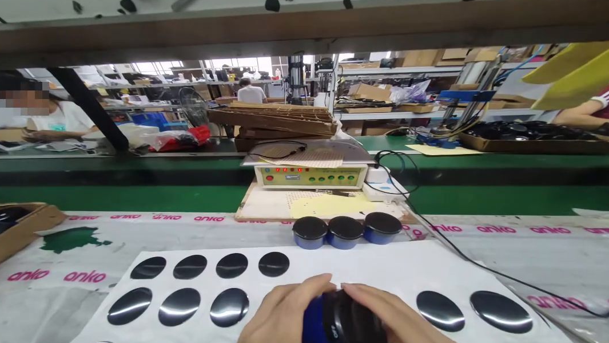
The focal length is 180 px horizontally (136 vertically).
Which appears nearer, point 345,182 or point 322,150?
point 345,182

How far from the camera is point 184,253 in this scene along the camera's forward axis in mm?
288

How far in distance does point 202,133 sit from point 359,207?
2.887 feet

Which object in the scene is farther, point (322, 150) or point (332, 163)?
point (322, 150)

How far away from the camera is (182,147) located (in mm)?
809

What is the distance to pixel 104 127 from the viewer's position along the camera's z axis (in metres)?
0.649

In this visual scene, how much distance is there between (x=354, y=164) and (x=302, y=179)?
12.7cm

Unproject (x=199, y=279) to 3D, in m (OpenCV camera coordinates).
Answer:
(-0.161, 0.219, 0.249)

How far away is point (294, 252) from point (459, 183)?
3.596 ft

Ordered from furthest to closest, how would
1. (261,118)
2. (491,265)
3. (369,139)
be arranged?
1. (369,139)
2. (261,118)
3. (491,265)

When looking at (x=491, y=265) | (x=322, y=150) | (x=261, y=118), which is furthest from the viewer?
(x=261, y=118)

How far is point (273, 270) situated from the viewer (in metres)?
0.267

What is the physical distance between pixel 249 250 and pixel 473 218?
469 millimetres

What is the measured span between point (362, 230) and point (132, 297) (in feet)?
1.208

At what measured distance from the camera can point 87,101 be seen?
0.590 meters

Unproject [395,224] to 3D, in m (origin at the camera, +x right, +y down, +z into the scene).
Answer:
(0.155, 0.122, 0.313)

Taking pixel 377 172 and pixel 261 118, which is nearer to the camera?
pixel 377 172

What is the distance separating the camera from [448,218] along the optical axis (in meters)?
0.403

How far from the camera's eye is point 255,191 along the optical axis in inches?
17.60

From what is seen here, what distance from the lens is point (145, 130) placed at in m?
0.871

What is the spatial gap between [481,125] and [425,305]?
1020mm

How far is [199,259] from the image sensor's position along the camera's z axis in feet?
0.910

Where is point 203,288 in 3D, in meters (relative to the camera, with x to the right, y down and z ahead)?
(-0.148, 0.224, 0.236)
